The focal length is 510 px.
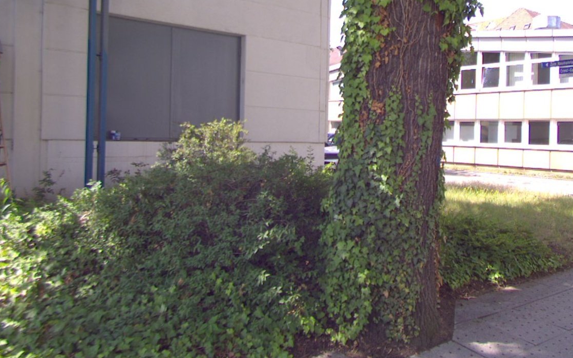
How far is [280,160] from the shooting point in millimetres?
4677

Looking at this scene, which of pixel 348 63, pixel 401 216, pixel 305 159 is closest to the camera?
pixel 348 63

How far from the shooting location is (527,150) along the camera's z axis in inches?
838

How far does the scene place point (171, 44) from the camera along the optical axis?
405 inches

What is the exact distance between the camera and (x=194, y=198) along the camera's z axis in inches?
153

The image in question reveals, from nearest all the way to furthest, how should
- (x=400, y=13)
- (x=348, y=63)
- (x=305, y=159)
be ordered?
(x=400, y=13) → (x=348, y=63) → (x=305, y=159)

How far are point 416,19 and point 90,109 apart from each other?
7586 mm

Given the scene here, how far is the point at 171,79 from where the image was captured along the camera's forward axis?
10.3 metres

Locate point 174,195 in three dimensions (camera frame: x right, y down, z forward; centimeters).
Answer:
(-85, 12, 405)

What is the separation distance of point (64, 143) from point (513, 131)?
19.5 metres

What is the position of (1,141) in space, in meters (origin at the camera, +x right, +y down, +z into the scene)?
(-4.66, -0.62, 8.80)

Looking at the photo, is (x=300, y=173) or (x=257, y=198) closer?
(x=257, y=198)

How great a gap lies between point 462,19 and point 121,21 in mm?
7448

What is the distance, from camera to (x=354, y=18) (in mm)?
3612

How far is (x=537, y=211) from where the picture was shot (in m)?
8.68

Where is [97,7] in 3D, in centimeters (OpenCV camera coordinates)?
(-336, -296, 919)

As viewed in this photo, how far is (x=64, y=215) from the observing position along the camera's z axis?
16.4ft

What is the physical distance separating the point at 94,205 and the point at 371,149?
261 cm

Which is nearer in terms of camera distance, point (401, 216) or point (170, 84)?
point (401, 216)

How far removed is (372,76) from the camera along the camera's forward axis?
3541 millimetres

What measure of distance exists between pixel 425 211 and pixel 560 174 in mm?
14233

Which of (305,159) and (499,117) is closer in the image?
(305,159)

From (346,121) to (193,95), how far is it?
7.51 m
